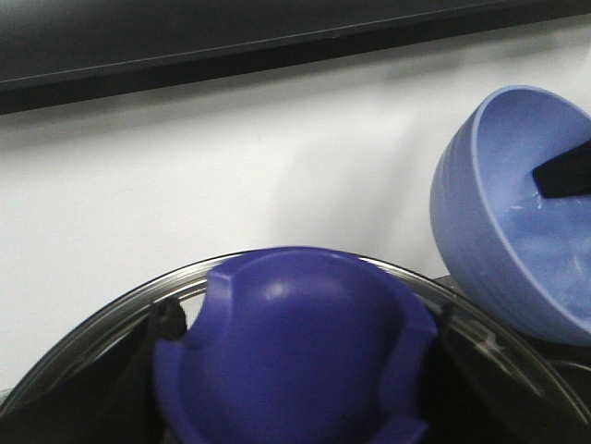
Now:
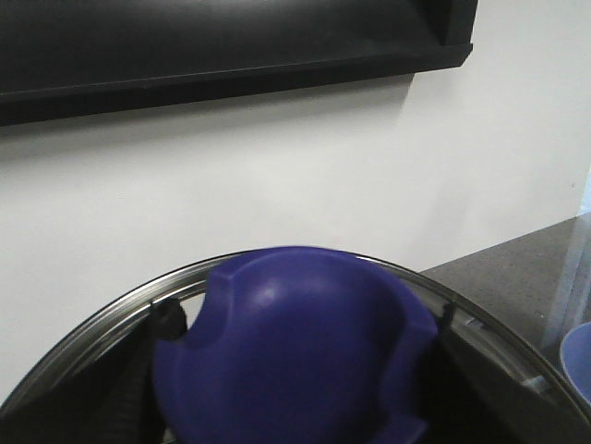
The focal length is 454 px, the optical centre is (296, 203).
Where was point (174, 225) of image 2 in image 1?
[339, 177]
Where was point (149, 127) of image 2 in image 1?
[324, 80]
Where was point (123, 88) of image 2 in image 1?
[315, 40]
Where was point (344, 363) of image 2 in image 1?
moved
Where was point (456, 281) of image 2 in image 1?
out of view
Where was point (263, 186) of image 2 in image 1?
[428, 140]
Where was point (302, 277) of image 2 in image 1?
moved
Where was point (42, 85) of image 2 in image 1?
[247, 41]
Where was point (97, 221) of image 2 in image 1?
[274, 171]
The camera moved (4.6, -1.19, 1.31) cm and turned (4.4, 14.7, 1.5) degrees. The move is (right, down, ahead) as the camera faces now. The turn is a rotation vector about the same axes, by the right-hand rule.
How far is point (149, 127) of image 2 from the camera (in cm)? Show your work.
Same point in image 1: (324, 80)
Lens distortion: small
With the camera's turn undone = (324, 80) rotated by (-4.4, -14.7, -1.5) degrees = (204, 116)
Parallax in x = 204 - 149 = 55 px
Pixels from centre = 204 - 296 = -92 px
Depth = (focal length * move right - pixels from centre * move ahead) / parallax = (454 * 4.6 - (-92) * 1.31) / 55 = (2088.4 - (-120.52)) / 55 = 2208.92 / 55 = 40.2 cm
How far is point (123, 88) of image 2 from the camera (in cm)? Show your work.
Same point in image 1: (315, 40)
Lens distortion: small
With the camera's turn undone = (315, 40) rotated by (-4.4, -14.7, -1.5) degrees = (194, 76)
Parallax in x = 194 - 123 = 71 px
Pixels from centre = 194 - 296 = -102 px
Depth = (focal length * move right - pixels from centre * move ahead) / parallax = (454 * 4.6 - (-102) * 1.31) / 71 = (2088.4 - (-133.62)) / 71 = 2222.02 / 71 = 31.3 cm
